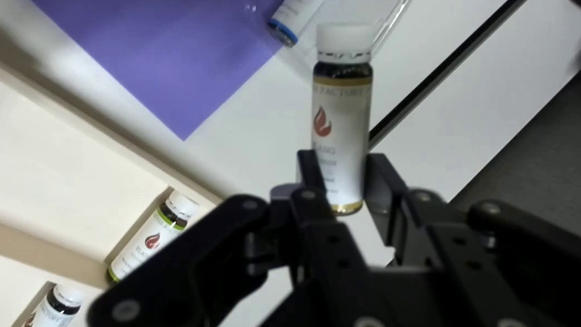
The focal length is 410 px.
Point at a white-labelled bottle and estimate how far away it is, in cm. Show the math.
Position in the image: (164, 226)
Endpoints: (112, 279), (189, 199)
Span in the image = √((189 − 112)² + (279 − 199)²) = 111 px
Physical span ≈ 7.6 cm
Distance from the camera = focal length × physical span / span in the image = 410 × 7.6 / 111 = 28.1 cm
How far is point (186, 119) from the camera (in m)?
0.28
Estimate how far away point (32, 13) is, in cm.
21.5
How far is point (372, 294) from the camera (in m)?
0.08
